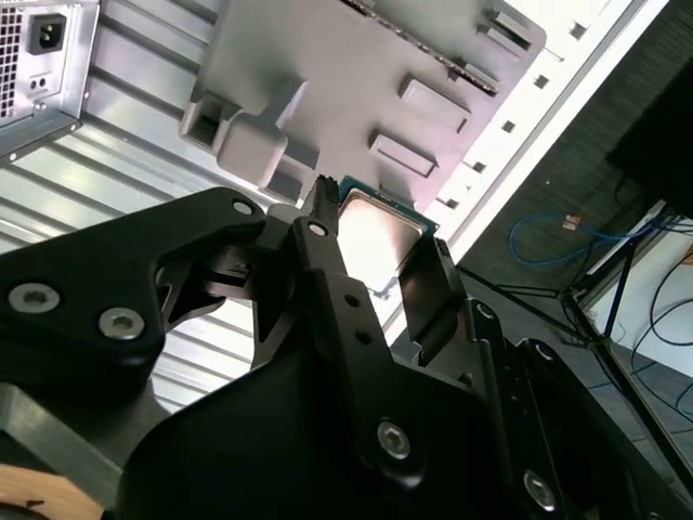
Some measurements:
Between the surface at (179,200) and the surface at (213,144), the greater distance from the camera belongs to the surface at (213,144).
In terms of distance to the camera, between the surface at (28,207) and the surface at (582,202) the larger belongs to the surface at (582,202).
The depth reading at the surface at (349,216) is fourteen centimetres.
